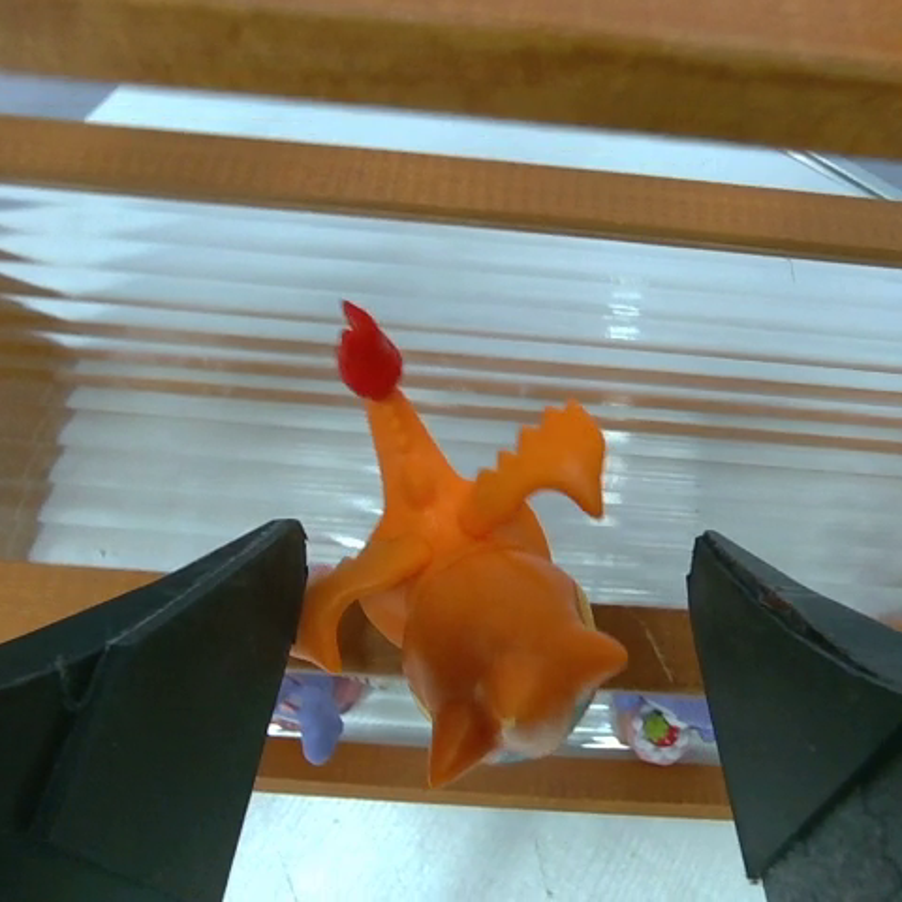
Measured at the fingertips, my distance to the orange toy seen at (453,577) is 1.7 centimetres.
